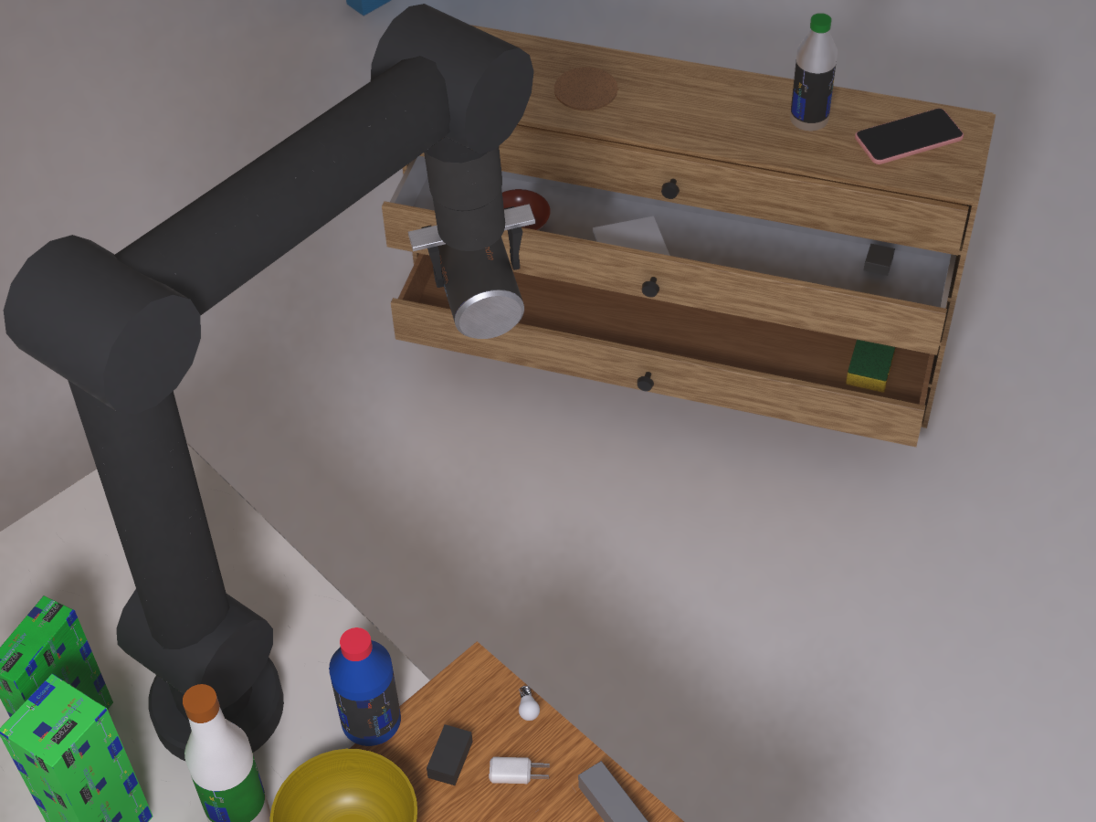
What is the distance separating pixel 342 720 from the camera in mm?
1759

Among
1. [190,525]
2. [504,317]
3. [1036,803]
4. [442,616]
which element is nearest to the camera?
[190,525]

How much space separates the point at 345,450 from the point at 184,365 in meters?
1.561

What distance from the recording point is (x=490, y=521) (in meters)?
2.842

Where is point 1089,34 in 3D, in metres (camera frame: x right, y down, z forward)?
(1.114, -0.775, 3.598)

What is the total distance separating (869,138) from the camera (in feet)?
8.614

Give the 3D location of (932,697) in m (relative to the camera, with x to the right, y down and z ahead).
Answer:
(0.576, 0.428, 2.616)

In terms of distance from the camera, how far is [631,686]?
263.9 centimetres

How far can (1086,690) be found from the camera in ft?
8.588

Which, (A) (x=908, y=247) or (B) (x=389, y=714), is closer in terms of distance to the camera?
(B) (x=389, y=714)

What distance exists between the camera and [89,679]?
1.757 meters

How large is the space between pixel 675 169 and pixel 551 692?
813 mm

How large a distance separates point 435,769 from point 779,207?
1219 mm

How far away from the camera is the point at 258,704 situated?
1.773m

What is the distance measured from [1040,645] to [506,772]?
122.4 cm

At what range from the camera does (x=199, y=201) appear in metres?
1.422
